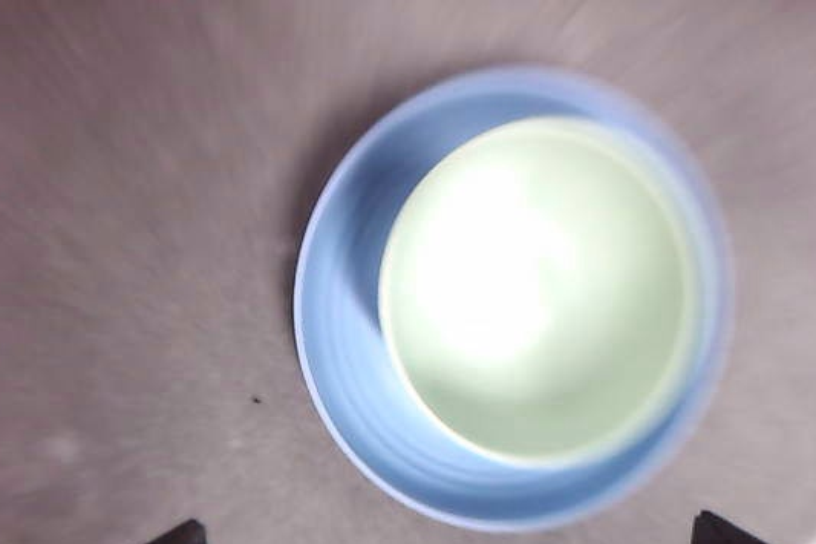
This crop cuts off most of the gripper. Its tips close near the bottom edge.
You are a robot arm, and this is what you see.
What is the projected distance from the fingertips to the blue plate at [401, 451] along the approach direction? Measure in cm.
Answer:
18.3 cm
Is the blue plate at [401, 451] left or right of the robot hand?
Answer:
left
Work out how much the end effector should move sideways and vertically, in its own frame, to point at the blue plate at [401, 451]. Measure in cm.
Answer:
left 2.4 cm / down 7.7 cm
